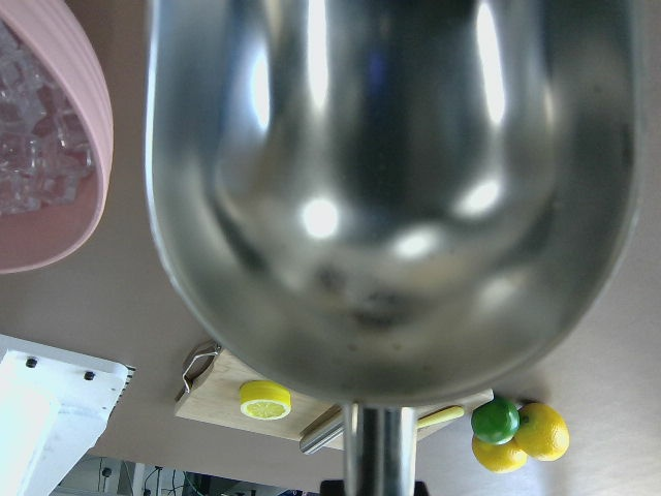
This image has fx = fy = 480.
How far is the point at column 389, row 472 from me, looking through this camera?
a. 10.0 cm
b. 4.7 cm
a
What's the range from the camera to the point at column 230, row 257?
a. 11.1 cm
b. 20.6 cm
a
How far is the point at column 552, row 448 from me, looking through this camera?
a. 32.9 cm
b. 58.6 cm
b
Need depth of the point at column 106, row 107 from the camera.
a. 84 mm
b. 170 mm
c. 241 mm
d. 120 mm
c
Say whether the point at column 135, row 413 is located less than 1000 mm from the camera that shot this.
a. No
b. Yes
b
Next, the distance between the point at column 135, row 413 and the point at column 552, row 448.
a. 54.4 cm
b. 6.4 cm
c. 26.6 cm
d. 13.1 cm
a
